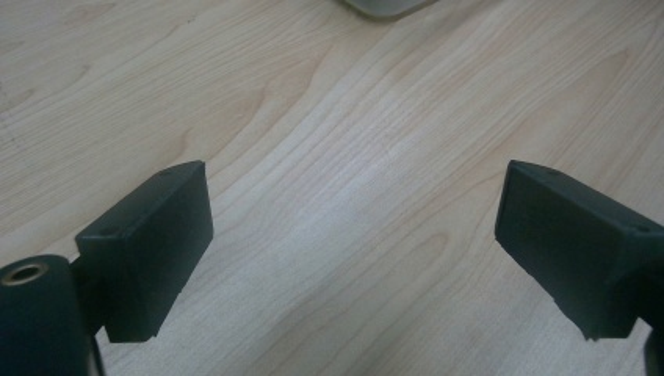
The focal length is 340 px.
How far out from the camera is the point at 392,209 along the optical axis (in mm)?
154

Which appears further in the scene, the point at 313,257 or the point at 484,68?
the point at 484,68

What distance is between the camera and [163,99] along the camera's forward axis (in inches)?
7.79

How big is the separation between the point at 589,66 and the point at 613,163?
0.08 meters

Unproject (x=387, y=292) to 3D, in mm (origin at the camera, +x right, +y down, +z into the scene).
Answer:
(22, 41, 133)

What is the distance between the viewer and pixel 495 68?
21.1 cm

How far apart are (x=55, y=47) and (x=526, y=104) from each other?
0.996 ft

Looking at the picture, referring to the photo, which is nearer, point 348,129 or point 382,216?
point 382,216

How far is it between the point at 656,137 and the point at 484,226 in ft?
0.38

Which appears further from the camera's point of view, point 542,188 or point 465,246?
point 465,246

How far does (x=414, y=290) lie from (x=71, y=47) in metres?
0.27

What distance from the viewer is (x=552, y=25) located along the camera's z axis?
0.776 feet

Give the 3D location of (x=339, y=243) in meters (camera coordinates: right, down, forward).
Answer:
(0.003, 0.023, 0.145)

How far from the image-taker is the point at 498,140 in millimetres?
177

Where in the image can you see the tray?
(387,5)

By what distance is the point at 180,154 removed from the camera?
17.4 centimetres

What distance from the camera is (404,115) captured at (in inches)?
7.40

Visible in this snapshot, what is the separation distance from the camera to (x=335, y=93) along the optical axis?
7.82 inches
